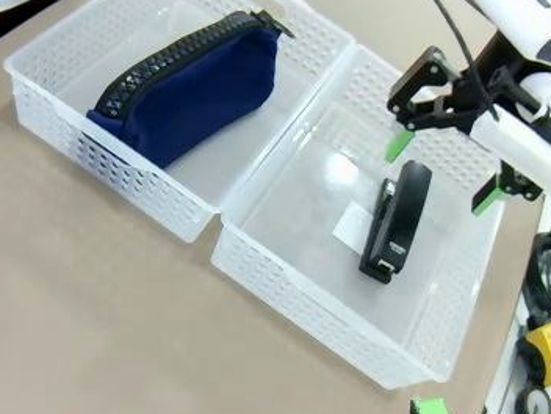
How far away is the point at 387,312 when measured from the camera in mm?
512

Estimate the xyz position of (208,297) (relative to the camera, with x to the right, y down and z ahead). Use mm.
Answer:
(-53, 73, 455)

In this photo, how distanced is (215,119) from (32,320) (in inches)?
9.79

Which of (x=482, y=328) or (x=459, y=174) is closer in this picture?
(x=482, y=328)

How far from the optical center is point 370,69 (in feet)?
1.94

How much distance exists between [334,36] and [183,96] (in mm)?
200

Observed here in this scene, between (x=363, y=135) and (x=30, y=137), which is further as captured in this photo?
(x=363, y=135)

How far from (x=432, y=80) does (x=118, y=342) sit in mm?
319

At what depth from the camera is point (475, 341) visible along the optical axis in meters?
0.54

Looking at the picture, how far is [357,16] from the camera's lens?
75.0 cm

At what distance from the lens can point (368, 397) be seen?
0.46 m

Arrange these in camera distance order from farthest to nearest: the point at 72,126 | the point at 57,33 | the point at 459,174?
the point at 459,174, the point at 57,33, the point at 72,126

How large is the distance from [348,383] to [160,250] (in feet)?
0.63

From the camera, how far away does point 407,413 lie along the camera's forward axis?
1.538 ft

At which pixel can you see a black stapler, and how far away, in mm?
(393, 223), 516 mm

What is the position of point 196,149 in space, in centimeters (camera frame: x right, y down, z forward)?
(-7.3, -5.4, 52.5)

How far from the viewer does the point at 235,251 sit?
16.82 inches

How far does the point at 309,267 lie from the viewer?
1.654ft

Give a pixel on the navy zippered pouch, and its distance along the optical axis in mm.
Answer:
(191, 87), 478 mm
